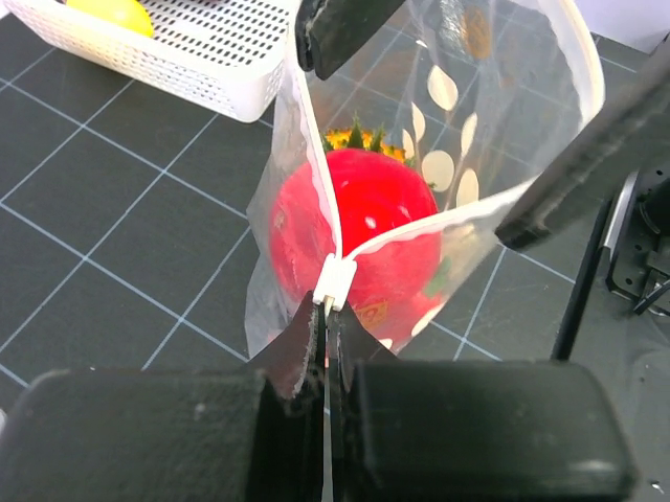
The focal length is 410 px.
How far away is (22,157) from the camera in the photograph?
1.321 ft

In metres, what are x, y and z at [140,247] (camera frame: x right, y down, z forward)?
(-0.176, -0.005, 0.370)

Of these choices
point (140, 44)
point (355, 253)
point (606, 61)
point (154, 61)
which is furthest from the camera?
point (606, 61)

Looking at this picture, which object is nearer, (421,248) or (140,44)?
(421,248)

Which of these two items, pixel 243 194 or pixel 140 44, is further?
pixel 243 194

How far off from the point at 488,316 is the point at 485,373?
35.2 centimetres

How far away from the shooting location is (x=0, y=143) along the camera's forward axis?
1.337 feet

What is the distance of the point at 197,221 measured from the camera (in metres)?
0.38

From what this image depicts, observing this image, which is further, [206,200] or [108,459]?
[206,200]

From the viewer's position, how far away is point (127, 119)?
428mm

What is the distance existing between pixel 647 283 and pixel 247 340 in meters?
0.36

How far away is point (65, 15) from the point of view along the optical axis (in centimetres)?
35.2

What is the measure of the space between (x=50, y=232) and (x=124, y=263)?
0.255ft

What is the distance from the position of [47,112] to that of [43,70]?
0.06 meters

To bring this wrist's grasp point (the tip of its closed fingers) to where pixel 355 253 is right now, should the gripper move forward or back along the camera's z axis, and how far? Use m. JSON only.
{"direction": "back", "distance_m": 0.021}

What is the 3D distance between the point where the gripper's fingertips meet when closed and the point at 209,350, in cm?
22.1

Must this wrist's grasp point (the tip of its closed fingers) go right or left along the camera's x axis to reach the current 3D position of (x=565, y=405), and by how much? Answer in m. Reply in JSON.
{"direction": "right", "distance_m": 0.022}

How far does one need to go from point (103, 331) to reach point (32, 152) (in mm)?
210

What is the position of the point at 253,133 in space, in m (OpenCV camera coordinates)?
(-0.086, -0.125, 0.429)

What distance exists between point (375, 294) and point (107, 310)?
0.920ft

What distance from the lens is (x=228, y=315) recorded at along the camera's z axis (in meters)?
0.35

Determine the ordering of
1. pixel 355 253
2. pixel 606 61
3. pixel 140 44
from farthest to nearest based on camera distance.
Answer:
pixel 606 61 > pixel 140 44 > pixel 355 253

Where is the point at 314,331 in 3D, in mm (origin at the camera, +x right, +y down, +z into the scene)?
(-6, 20, 105)

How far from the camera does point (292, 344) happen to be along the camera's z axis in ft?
0.32

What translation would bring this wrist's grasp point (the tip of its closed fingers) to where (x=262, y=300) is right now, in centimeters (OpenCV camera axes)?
(-6.0, 2.3, 20.6)

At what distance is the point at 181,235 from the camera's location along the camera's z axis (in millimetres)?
377

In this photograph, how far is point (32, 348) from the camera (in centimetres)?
32.9
